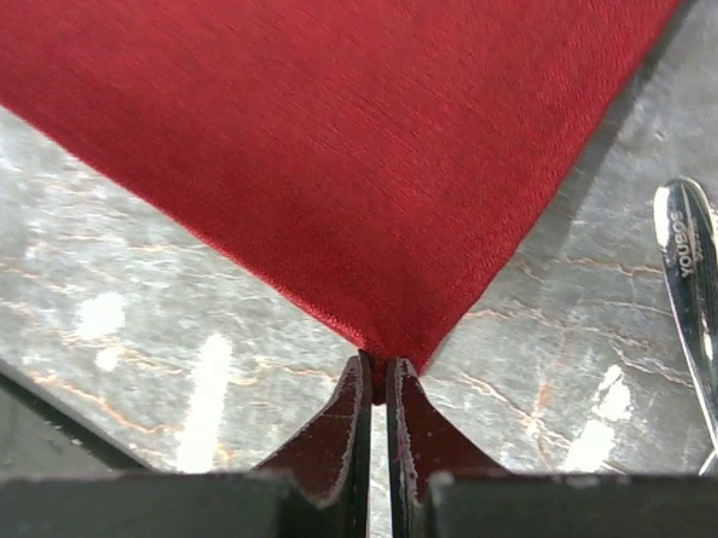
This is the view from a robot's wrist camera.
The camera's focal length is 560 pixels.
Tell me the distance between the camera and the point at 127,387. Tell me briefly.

Its depth is about 30.3 cm.

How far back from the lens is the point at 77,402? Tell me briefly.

That's 32.9 cm.

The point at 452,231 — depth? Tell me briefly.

Approximately 18.4 cm.

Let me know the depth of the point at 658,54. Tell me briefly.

Depth: 15.2 cm.

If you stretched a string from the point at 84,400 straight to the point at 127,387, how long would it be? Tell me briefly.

It comes to 4.2 cm.

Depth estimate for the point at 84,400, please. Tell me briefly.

Depth: 32.6 cm.

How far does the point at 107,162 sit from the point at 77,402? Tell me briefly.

Somewhere around 15.9 cm.

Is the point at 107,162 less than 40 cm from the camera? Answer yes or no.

Yes.

